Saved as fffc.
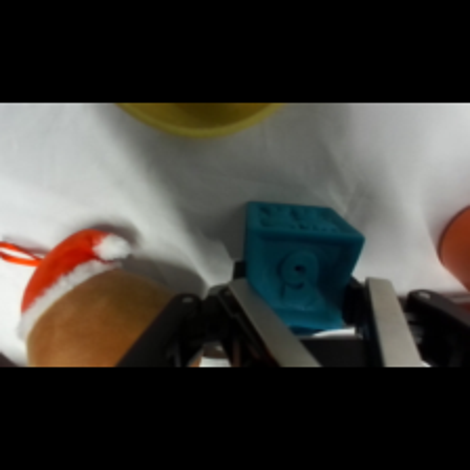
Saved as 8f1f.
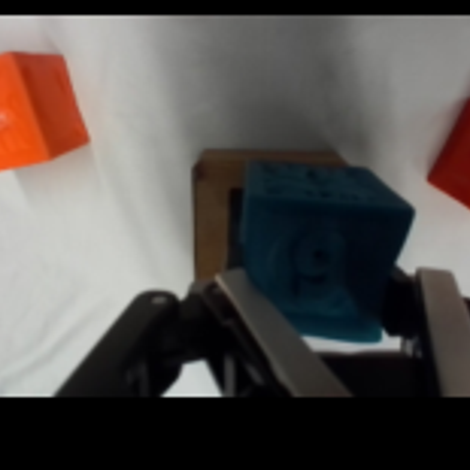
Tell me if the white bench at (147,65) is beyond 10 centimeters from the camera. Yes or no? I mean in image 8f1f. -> Yes.
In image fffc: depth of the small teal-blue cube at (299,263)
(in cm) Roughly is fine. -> 12 centimeters.
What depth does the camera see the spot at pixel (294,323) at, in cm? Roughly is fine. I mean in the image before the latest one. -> 13 centimeters.
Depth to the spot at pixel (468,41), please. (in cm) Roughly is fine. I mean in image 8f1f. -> 20 centimeters.
